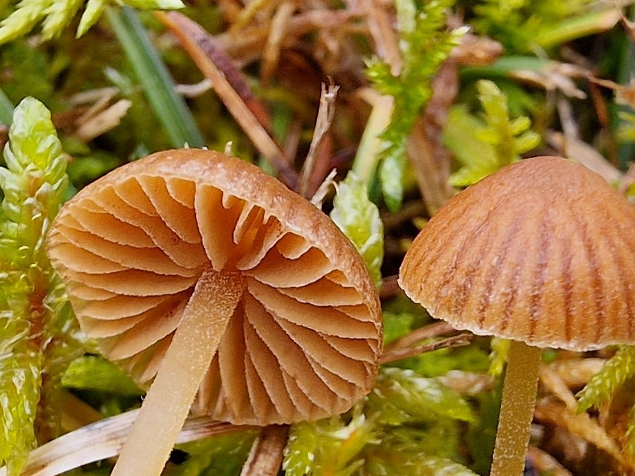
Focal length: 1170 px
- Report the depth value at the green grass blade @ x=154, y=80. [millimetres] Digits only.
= 59
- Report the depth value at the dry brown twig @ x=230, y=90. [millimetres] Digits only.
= 60
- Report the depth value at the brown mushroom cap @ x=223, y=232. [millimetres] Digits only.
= 48
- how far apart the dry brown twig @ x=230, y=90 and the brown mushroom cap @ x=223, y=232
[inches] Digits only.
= 0.6
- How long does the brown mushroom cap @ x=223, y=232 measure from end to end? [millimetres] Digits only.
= 15
